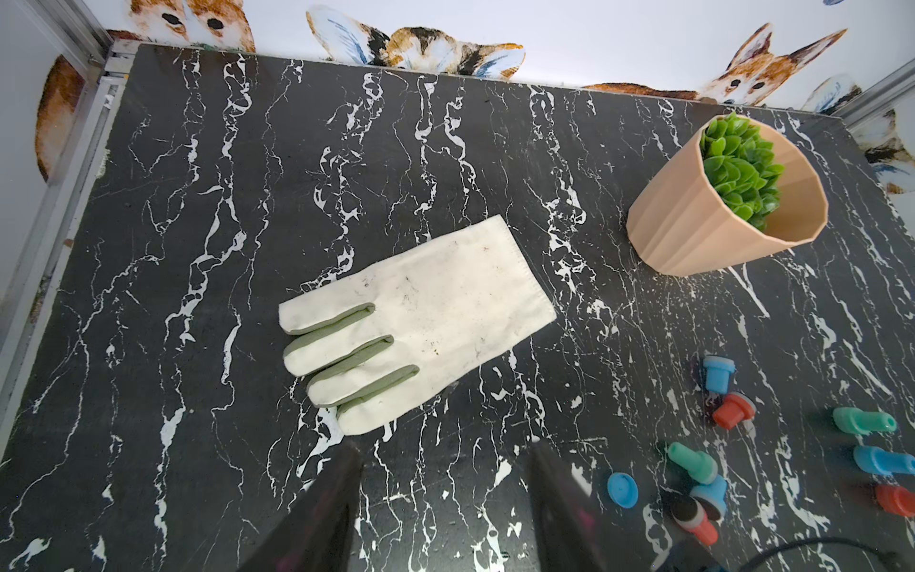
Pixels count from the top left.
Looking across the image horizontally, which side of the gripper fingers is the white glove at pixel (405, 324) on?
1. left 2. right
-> 1. left
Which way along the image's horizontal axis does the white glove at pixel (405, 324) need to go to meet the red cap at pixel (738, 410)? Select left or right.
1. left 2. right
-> 2. right
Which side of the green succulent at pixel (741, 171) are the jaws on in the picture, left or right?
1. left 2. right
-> 1. left
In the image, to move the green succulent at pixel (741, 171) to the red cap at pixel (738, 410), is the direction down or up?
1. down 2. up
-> 1. down
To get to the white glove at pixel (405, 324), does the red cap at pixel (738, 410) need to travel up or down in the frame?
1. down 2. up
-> 2. up
